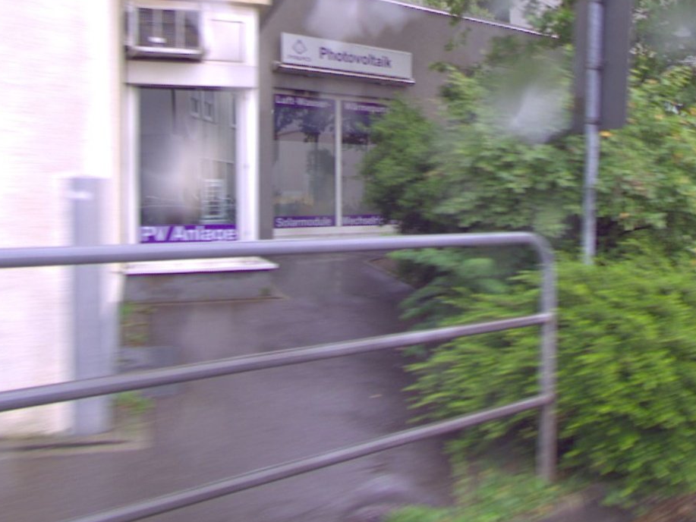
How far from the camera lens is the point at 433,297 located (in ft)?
17.3

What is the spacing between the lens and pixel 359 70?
1389 centimetres

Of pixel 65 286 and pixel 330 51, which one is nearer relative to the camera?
pixel 65 286

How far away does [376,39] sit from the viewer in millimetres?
14373

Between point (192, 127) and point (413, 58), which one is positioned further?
point (413, 58)

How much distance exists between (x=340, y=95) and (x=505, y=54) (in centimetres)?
601

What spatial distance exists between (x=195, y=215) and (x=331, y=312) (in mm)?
1961

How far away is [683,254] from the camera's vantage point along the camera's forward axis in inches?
194

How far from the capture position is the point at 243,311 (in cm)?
729

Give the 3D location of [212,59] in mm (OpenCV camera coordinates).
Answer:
(-1417, -2032, 7789)

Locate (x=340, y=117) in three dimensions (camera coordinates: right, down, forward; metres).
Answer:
(-0.14, -2.64, 14.18)

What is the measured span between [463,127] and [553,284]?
4.43ft

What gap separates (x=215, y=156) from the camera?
26.1 feet

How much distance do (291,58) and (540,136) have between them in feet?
28.5

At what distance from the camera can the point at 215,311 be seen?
754 centimetres

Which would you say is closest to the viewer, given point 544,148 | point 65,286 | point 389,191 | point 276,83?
point 65,286

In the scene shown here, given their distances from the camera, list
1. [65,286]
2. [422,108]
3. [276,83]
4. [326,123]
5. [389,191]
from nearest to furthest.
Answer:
[65,286] < [389,191] < [422,108] < [276,83] < [326,123]

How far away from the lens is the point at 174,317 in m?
6.86

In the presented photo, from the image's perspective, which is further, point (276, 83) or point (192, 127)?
point (276, 83)

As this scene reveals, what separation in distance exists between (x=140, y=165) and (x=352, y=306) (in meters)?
2.58

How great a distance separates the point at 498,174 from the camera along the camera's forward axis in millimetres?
4925

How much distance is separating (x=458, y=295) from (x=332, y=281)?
3946 millimetres

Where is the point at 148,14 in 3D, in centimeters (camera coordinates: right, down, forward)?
(-192, -228, 715)
